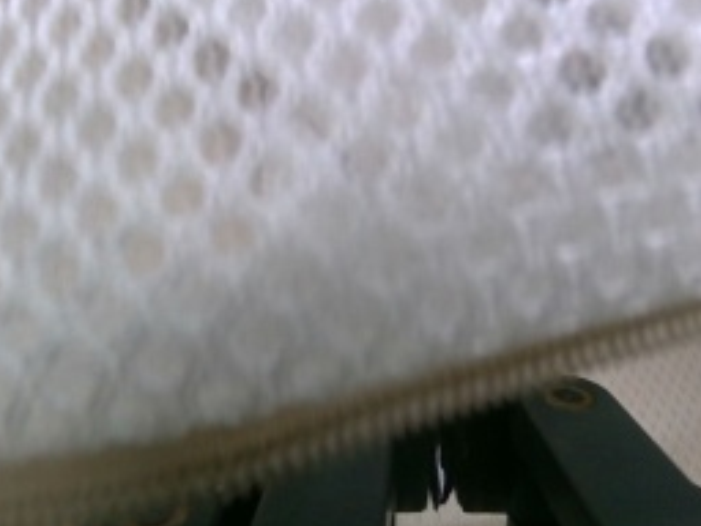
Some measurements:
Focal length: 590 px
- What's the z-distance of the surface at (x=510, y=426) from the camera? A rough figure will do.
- 7 cm
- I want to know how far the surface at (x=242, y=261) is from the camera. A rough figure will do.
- 5 cm
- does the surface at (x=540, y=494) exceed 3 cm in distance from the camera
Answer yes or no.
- yes
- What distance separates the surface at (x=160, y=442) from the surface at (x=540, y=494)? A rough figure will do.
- 4 cm
